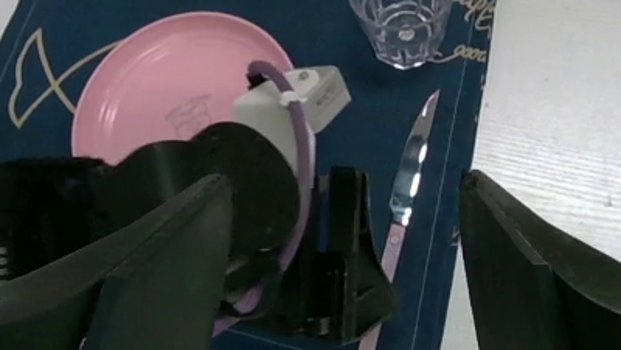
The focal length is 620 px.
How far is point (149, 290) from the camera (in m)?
0.093
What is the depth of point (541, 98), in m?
0.510
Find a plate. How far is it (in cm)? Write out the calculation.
Location: (171, 81)
Endpoints: (73, 128), (267, 34)
Size in pixels = √((267 − 73)² + (128 − 34)²) = 216 px
Real size ≈ 18.4 cm
Distance from the camera = focal length × real size ÷ size in pixels = 620 × 18.4 ÷ 216 = 52.8 cm
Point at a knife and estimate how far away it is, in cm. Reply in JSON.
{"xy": [416, 147], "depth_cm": 50.5}
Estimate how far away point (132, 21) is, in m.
0.580
